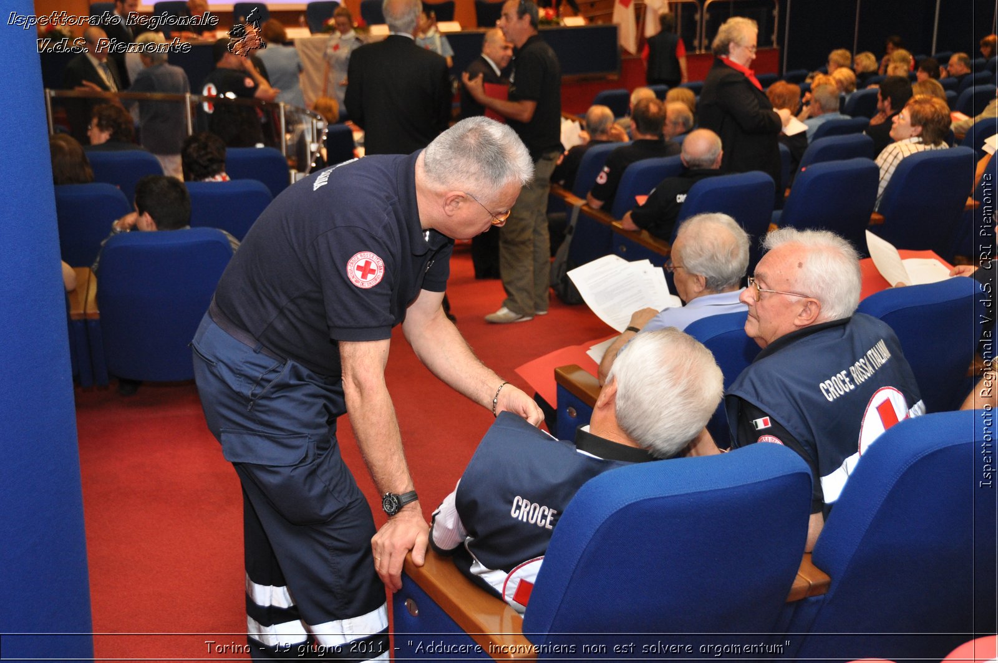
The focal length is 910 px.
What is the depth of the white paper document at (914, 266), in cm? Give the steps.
Endpoints: (866, 241), (950, 277)
Physical size ~ 29.6 cm
Apparent size = sqrt((950 - 866)**2 + (277 - 241)**2) = 91 px
Depth = focal length * physical size / apparent size = 910 * 29.6 / 91 = 296.0 cm
